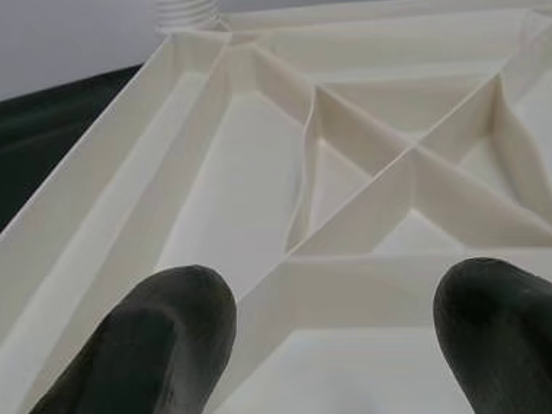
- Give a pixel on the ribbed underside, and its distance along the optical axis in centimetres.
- (424, 166), 25.5 centimetres
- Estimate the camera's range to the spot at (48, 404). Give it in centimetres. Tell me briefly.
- I'd estimate 6.3 centimetres.
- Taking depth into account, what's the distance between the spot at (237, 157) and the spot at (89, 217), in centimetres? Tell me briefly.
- Just about 9.2 centimetres.
